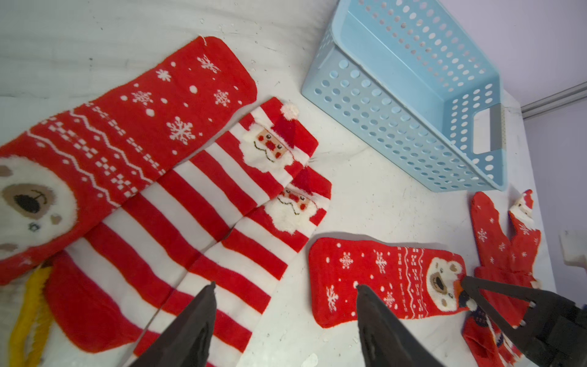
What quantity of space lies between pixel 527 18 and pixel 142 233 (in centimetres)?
75.6

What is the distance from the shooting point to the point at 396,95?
0.665ft

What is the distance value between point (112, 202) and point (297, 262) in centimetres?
16.7

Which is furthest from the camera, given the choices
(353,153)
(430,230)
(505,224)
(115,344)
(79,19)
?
(505,224)

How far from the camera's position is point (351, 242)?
239 mm

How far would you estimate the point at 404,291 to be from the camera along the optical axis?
257 mm

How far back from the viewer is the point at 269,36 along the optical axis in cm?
25.8

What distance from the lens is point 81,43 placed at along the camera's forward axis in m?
0.173

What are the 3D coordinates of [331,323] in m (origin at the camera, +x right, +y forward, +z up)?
(0.043, 0.207, -0.134)

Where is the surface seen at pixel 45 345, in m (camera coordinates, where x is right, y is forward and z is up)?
(-0.155, 0.130, -0.098)

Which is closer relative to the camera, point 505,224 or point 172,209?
point 172,209

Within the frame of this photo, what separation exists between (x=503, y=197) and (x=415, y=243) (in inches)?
12.56

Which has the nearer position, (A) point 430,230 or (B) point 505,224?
(A) point 430,230

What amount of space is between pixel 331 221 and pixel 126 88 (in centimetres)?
23.4

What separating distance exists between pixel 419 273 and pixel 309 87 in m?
0.266

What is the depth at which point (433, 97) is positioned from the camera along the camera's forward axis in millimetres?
390

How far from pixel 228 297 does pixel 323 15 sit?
36.6cm

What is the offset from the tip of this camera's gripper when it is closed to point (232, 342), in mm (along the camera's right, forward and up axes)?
(-46, 72, -72)

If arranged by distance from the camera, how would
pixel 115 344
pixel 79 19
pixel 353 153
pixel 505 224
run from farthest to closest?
1. pixel 505 224
2. pixel 353 153
3. pixel 79 19
4. pixel 115 344

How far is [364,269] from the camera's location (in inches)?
9.34

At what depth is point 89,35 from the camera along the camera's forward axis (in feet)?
0.578

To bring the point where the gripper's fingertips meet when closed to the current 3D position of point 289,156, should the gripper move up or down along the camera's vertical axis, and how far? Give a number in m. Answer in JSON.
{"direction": "up", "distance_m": 0.075}

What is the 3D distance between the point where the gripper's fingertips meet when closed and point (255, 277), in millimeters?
101

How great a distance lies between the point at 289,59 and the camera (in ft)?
0.865

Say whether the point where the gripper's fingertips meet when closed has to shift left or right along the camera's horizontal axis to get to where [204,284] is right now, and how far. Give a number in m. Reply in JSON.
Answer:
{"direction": "left", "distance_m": 0.069}

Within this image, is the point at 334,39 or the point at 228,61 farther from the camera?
the point at 228,61

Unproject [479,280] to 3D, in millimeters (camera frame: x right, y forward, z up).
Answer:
(253, 274, -125)
